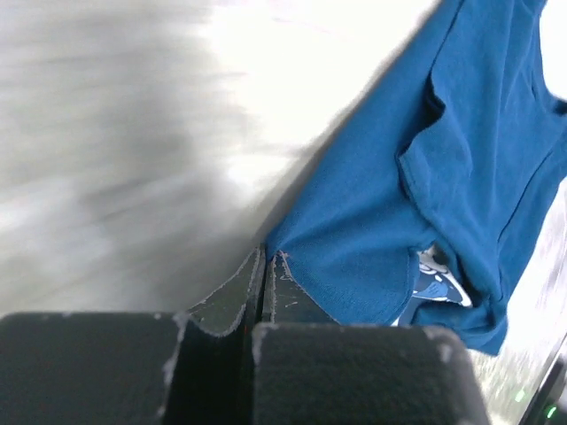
<question>how far do I still have to push forward to be even with the blue cloth located at <449, 157></question>
<answer>3.2 in</answer>
<question>What's the horizontal offset of the blue cloth located at <449, 157> from the tool tip in this view?</question>
<answer>Right: 4.2 in</answer>
